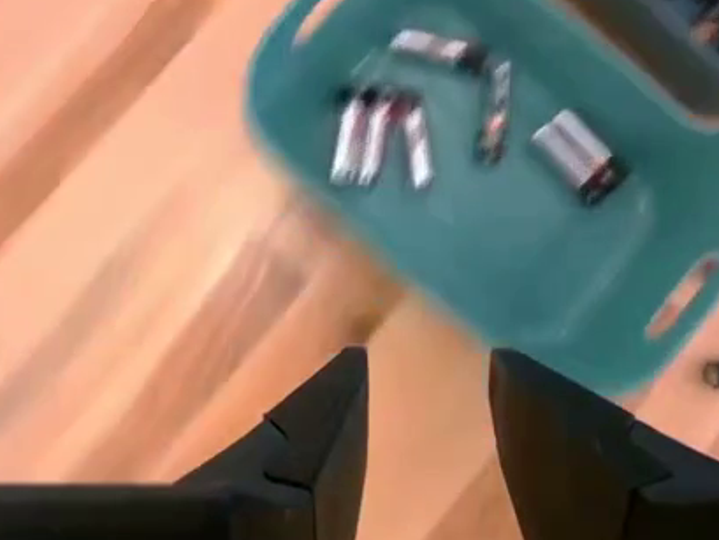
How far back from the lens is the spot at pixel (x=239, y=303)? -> Maybe 297 millimetres.
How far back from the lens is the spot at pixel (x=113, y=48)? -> Maybe 304 millimetres.
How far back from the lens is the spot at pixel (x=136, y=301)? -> Maybe 296 millimetres.
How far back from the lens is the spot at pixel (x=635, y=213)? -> Maybe 297 millimetres.
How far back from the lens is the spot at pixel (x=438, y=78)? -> Maybe 302 millimetres.
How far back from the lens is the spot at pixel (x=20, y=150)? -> Maybe 300 millimetres.
